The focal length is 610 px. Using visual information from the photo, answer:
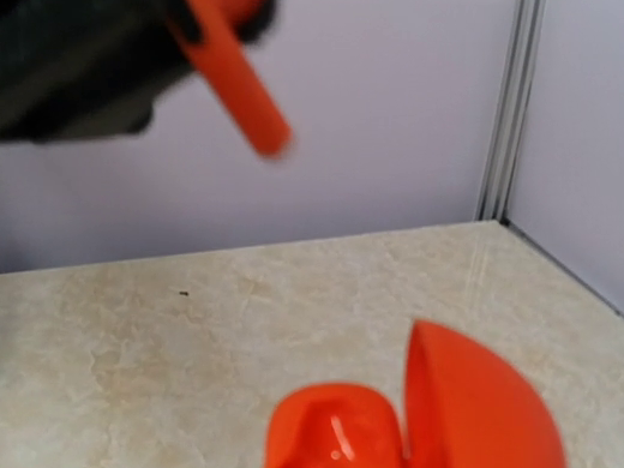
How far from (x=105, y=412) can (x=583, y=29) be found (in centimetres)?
71.9

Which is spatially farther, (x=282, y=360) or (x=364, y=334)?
(x=364, y=334)

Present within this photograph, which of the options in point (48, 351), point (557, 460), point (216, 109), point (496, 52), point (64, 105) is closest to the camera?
point (557, 460)

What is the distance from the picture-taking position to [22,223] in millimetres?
701

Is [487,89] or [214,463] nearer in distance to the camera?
[214,463]

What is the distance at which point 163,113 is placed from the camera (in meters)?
0.71

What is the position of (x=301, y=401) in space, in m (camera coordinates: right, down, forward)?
(-0.001, 0.024, 0.084)

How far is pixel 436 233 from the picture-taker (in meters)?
0.85

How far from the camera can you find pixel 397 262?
764 millimetres

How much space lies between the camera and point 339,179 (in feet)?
2.76

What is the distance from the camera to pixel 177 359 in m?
0.57

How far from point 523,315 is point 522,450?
0.65m

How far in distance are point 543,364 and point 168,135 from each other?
1.628 feet

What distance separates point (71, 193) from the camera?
0.71m

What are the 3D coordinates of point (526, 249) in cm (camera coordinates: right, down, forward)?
(29.9, 2.1, 82.6)

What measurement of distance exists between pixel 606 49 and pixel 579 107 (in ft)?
0.29

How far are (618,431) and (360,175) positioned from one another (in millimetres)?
481

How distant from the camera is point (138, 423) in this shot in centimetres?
48.7

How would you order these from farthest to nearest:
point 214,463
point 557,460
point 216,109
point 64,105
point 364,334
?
point 216,109, point 364,334, point 214,463, point 64,105, point 557,460

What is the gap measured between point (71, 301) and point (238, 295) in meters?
0.18

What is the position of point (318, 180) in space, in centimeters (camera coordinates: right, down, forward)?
(0.9, -7.2, 83.0)

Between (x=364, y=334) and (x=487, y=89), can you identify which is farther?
(x=487, y=89)

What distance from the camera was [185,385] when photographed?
1.750 feet
